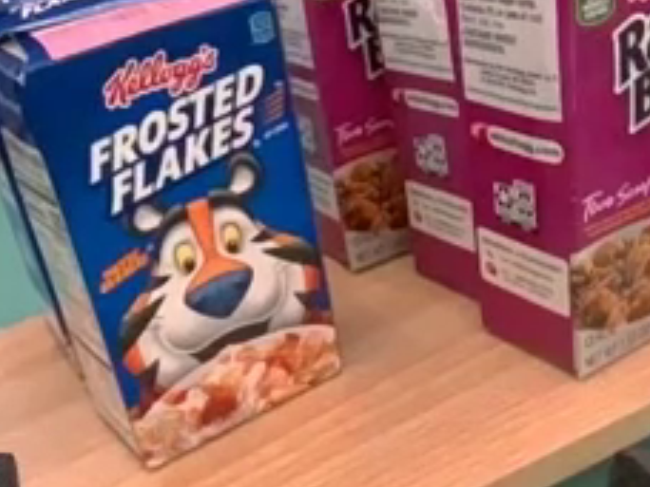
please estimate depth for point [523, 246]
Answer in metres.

0.270

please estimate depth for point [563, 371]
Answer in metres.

0.275

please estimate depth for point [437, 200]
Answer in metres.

0.310

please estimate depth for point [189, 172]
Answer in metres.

0.246

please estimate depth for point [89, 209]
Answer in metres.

0.235

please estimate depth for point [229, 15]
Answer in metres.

0.241

